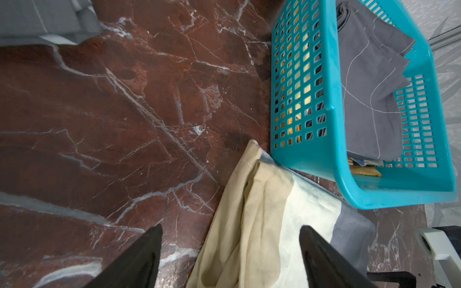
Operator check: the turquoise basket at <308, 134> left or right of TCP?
right
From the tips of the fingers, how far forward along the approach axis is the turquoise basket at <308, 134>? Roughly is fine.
3 inches
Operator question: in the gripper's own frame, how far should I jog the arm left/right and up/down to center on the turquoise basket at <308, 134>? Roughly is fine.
3 inches to the right; 1 inch up
